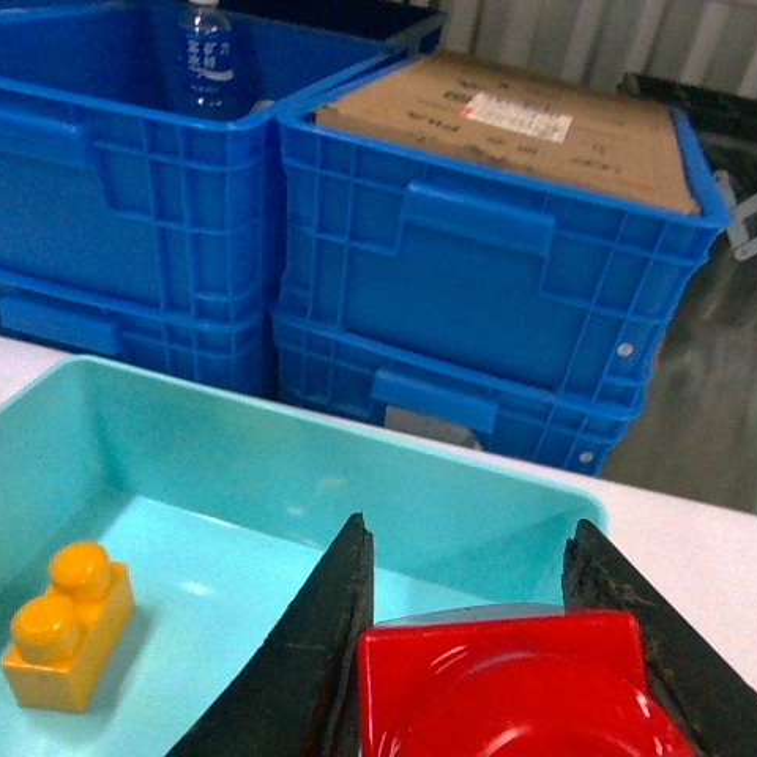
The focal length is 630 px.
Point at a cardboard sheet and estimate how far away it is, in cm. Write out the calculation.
Pixel: (510, 128)
Endpoints: (370, 84), (682, 163)
Span in the image = sqrt((682 - 370)^2 + (163 - 84)^2) = 322 px
Physical span ≈ 28.1 cm
Distance = focal length * physical span / span in the image = 630 * 28.1 / 322 = 55.0 cm
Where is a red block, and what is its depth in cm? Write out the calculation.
Pixel: (510, 694)
Endpoints: (358, 682), (647, 682)
Span in the image = 647 - 358 = 289 px
Physical span ≈ 3.1 cm
Distance = focal length * physical span / span in the image = 630 * 3.1 / 289 = 6.8 cm
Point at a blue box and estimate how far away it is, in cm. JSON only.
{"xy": [210, 425], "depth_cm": 36.8}
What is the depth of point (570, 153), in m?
0.52
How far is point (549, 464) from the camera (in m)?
0.54
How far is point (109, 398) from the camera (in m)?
0.38
